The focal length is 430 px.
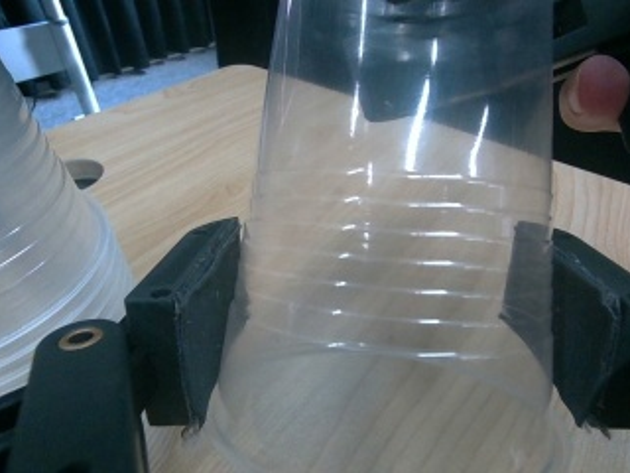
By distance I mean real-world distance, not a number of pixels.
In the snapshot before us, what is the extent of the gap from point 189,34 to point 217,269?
98.69 inches

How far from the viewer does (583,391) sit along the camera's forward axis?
7.2 centimetres

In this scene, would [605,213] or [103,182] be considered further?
[103,182]

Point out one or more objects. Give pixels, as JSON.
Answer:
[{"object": "clear plastic cup", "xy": [402, 237]}]

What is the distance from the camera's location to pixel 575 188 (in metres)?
0.30

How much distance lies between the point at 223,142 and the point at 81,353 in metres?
0.31

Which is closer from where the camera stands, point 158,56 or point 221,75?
point 221,75

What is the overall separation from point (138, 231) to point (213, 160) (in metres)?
0.09

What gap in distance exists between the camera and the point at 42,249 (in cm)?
10.1

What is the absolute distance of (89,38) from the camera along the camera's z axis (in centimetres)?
195.6

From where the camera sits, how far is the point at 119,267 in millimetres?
129

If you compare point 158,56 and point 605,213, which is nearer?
point 605,213

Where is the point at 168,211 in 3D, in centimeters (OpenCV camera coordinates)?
(-9.5, -1.6, 28.3)

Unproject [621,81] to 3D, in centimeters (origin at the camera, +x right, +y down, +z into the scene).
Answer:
(8.5, -4.3, 11.4)

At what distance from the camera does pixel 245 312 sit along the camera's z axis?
0.09 metres

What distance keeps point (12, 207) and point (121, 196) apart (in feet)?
0.71

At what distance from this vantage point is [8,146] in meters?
0.09

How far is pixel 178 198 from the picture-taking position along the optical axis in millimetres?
296
